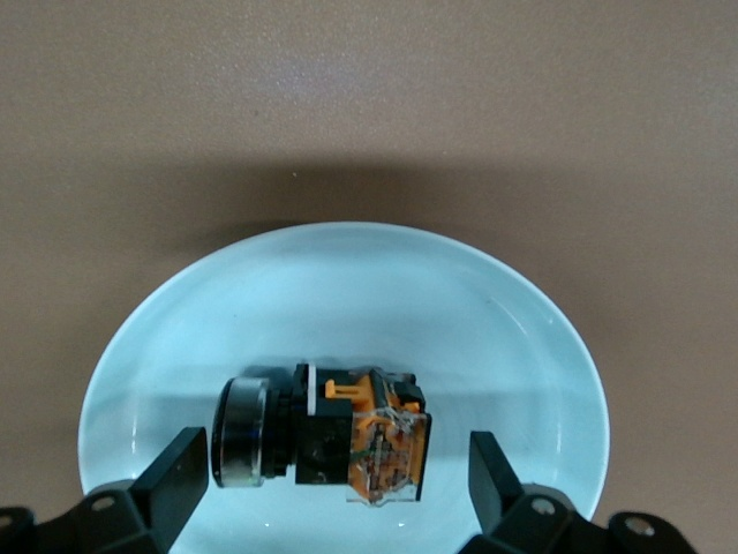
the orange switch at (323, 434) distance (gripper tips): 0.028 metres
